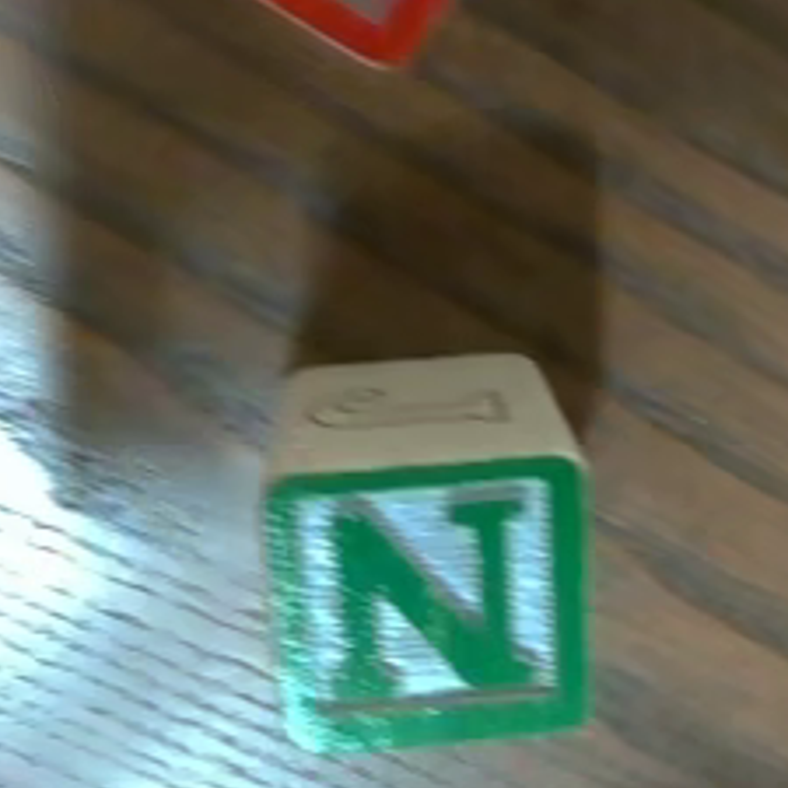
Prompt: From this photo, how wide is the cube located at (429, 481)? Write numbers in words.
Response: Three centimetres

Prompt: Estimate the camera's range to the cube located at (429, 481). Write numbers in words.
Response: Ten centimetres

